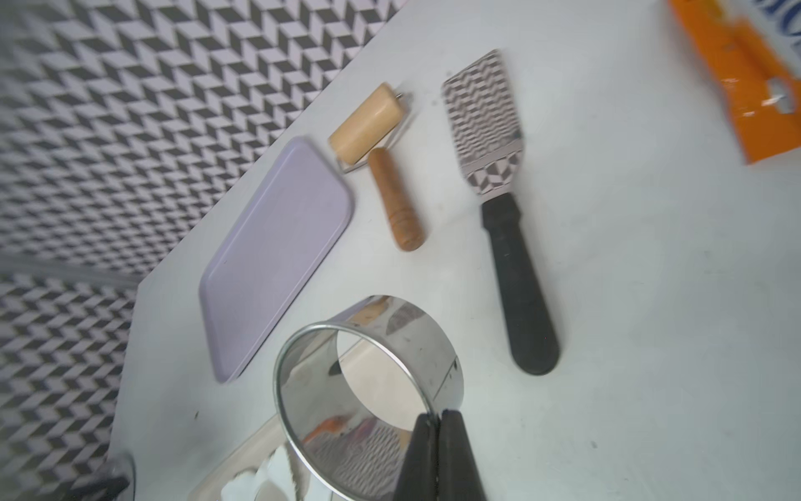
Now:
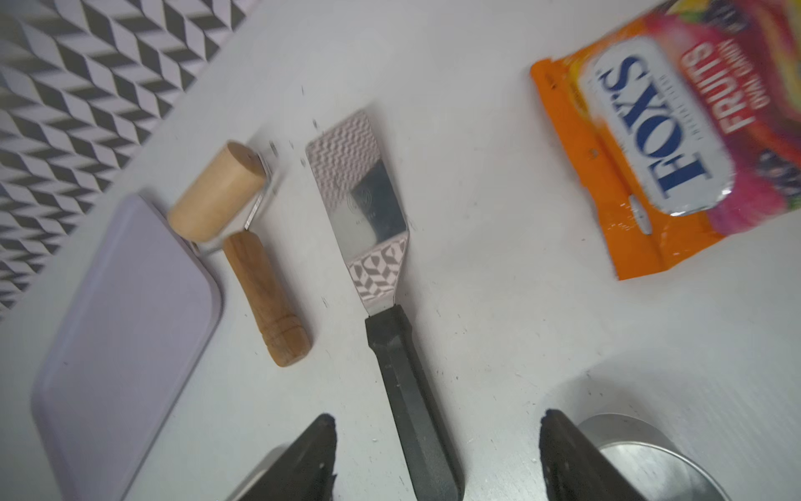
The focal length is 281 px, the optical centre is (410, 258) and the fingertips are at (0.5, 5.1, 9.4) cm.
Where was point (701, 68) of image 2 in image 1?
out of view
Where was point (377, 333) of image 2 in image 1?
[493, 212]
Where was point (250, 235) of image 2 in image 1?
[387, 153]
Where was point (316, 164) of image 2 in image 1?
[449, 97]
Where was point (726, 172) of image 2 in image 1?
out of view
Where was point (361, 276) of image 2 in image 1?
[478, 177]
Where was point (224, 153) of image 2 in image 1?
[380, 89]
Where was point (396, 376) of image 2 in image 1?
[506, 247]
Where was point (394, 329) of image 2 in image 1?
[508, 208]
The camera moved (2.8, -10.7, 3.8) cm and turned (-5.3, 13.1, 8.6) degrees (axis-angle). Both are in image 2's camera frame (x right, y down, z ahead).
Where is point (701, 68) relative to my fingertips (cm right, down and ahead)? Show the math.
Match in image 1: out of view, so can't triangulate
Depth by eye ≈ 13.4 cm
Right of the camera ≈ 13.8 cm
Down from the camera ≈ -8.5 cm
From the fingertips = (right, down, depth) - fingertips = (13.8, -8.5, 13.4) - (0.5, 5.1, 9.4) = (13.3, -13.6, 4.0) cm
Between the fingers? no
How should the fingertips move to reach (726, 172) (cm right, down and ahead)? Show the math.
Match in image 1: out of view, so can't triangulate
Depth by eye ≈ 12.9 cm
Right of the camera ≈ 14.5 cm
Down from the camera ≈ -3.7 cm
From the fingertips = (right, down, depth) - fingertips = (14.5, -3.7, 12.9) - (0.5, 5.1, 9.4) = (14.0, -8.8, 3.5) cm
Between the fingers? no
